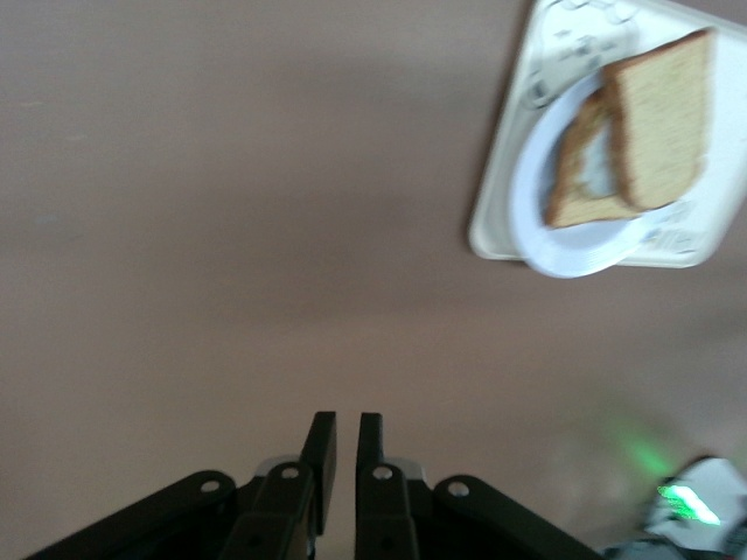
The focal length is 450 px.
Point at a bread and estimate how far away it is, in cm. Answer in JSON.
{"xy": [655, 90], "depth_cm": 39.1}
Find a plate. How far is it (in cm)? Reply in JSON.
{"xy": [574, 251], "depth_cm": 51.4}
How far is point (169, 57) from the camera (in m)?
0.328
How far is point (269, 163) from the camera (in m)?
0.385
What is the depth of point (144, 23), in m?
0.315
